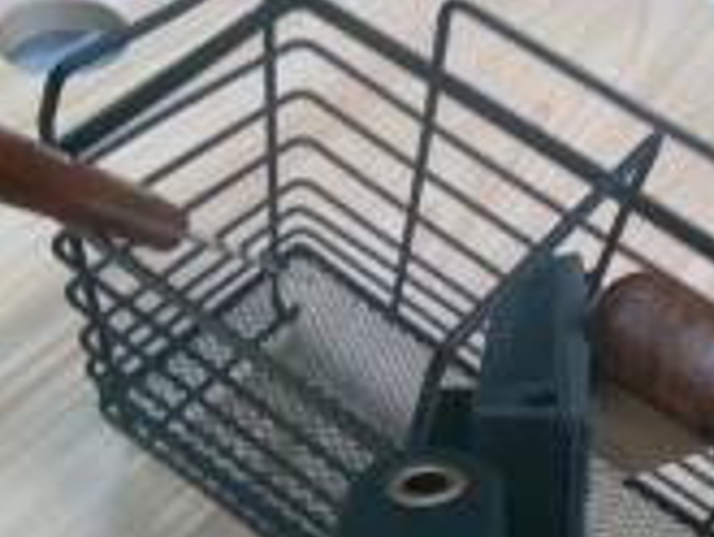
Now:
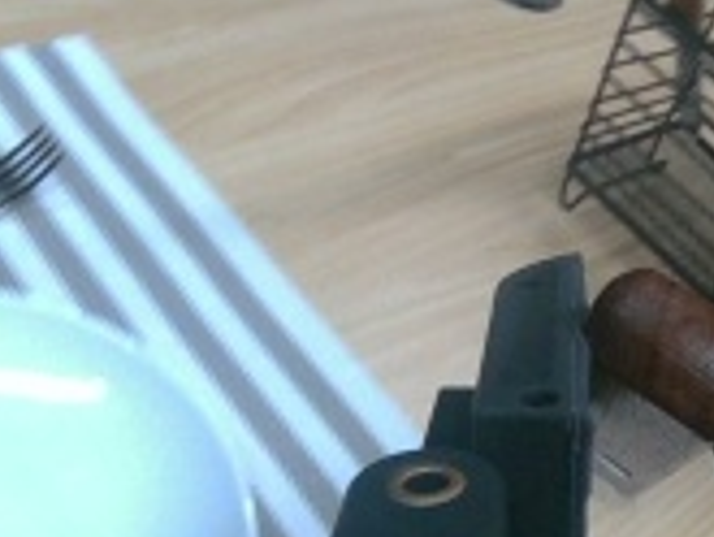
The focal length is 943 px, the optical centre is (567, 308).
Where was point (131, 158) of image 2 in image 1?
out of view
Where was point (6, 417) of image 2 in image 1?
out of view
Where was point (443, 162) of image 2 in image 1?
out of view
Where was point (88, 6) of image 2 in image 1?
out of view
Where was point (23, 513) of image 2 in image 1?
out of view
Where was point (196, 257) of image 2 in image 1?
out of view
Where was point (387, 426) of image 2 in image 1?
out of view
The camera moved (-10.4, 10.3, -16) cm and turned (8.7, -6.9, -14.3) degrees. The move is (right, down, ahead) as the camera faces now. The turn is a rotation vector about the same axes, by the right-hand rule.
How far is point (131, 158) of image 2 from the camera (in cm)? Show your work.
Match in image 1: out of view, so can't triangulate
Estimated depth ≈ 39.0 cm
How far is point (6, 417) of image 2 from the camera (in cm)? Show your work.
Match in image 1: out of view, so can't triangulate
Estimated depth ≈ 29.7 cm
